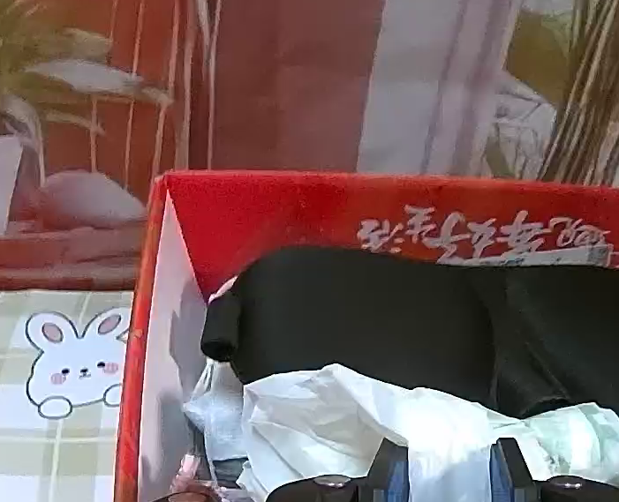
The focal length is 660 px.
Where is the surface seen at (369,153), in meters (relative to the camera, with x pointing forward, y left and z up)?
(0.474, -0.042, 0.071)

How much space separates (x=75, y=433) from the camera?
1.042 feet

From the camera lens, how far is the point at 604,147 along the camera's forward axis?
46.3cm

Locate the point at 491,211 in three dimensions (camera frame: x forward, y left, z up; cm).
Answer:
(30.1, -8.5, 1.9)

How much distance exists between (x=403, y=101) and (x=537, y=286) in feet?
0.711

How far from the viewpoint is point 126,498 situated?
154 mm

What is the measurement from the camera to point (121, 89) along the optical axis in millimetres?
439

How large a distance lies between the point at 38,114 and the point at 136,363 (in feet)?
1.053

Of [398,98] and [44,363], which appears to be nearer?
[44,363]

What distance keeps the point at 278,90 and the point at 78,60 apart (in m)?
0.144

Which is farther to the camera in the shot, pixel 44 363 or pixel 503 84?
pixel 503 84

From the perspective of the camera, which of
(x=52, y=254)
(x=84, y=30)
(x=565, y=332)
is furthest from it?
(x=52, y=254)

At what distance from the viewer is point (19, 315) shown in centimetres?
39.0

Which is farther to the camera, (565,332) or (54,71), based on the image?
(54,71)

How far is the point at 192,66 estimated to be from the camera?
1.415 ft

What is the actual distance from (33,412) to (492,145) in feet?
1.175

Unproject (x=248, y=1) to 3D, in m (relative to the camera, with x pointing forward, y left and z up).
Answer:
(0.406, 0.045, 0.161)

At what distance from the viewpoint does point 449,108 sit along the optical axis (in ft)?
1.485

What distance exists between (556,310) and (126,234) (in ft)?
1.160

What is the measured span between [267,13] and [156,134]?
0.117 m

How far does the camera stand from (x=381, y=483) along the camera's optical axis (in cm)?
10.4

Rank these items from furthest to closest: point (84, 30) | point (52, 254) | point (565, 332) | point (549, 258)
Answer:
point (52, 254) > point (84, 30) > point (549, 258) > point (565, 332)

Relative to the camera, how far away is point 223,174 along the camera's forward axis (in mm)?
281
